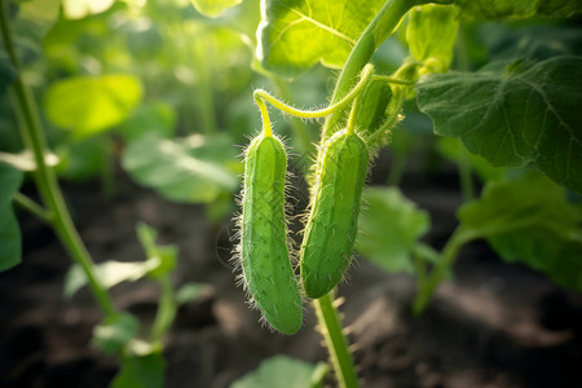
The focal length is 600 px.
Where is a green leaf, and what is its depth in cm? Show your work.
Pixel: (184, 166)
Opposite edges: (122, 161), (238, 171)
Apparent size = sqrt((238 - 122)**2 + (171 - 161)**2) = 116 px
Physical size ~ 12.0 cm
Distance = focal length * physical size / apparent size = 600 * 12.0 / 116 = 62.1 cm
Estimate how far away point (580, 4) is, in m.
0.288
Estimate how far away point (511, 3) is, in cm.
29.3
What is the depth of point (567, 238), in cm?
47.0
